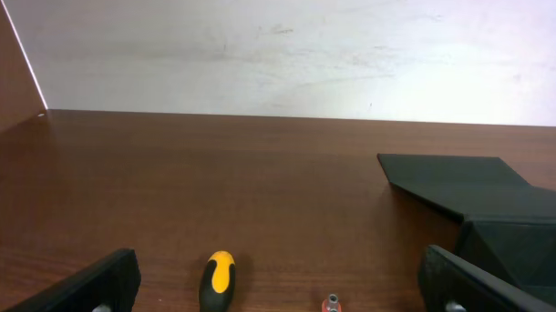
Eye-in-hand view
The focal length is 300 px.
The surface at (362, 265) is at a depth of 30.2 cm.
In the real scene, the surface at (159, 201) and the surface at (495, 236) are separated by 36.6 cm, point to point.
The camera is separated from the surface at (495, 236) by 24.3 cm.
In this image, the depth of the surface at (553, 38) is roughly 52.5 cm.
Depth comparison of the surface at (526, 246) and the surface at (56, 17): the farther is the surface at (56, 17).
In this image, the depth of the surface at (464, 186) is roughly 42.0 cm.
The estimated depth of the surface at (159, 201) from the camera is 38.5 cm.
